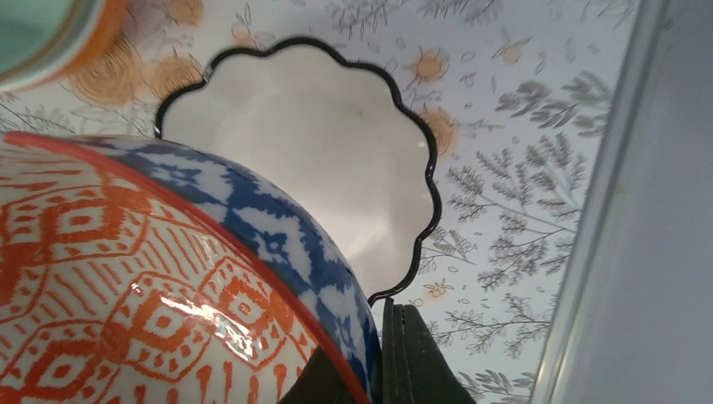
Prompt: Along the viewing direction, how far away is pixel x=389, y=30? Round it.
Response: 20 centimetres

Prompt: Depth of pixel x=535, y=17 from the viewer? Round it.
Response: 20 centimetres

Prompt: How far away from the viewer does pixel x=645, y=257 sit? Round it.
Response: 22 centimetres

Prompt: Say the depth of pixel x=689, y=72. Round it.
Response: 21 centimetres

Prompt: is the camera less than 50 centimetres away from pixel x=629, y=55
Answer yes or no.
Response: yes

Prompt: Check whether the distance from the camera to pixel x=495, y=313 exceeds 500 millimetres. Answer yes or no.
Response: no

